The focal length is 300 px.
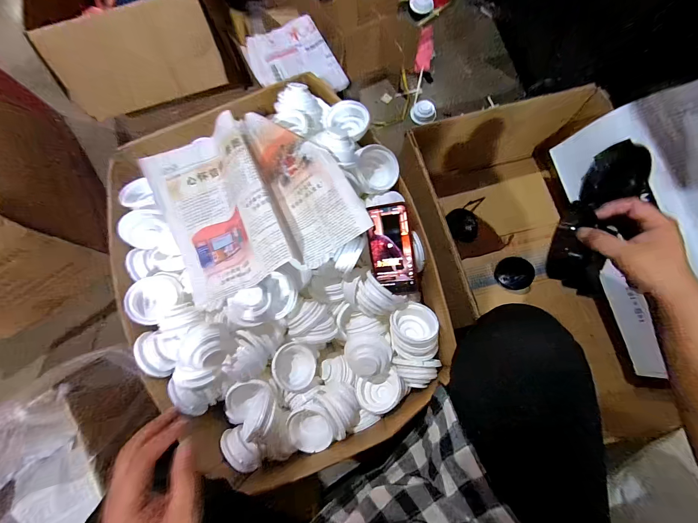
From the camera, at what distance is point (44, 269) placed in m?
0.716

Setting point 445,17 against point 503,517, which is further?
point 445,17

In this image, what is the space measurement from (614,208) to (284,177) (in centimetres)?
44.7

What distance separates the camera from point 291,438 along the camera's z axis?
50.2cm

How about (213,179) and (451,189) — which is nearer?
(213,179)

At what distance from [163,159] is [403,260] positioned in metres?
0.442

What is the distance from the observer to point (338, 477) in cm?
69.4

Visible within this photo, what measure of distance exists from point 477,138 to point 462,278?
0.511 m

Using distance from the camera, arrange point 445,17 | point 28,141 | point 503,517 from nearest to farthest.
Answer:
point 503,517 < point 28,141 < point 445,17

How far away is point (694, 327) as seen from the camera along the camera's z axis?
0.298 meters

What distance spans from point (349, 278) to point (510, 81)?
99.8cm

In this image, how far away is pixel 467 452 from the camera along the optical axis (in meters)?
0.349

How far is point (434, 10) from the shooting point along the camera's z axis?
3.464 ft

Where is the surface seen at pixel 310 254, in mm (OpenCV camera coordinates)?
(-64, -13, 493)

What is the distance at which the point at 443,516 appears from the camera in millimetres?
350

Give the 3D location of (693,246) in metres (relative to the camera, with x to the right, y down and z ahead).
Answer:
(0.703, -0.030, 0.602)

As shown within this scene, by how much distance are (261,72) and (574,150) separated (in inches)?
33.99

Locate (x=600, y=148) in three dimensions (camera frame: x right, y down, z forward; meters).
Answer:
(0.612, -0.275, 0.717)

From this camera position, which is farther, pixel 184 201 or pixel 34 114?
pixel 34 114

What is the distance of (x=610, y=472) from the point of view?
0.501m

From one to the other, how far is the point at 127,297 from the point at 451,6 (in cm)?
139.3

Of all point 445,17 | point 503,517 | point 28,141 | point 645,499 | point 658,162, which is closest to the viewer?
point 503,517

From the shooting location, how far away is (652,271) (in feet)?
1.029
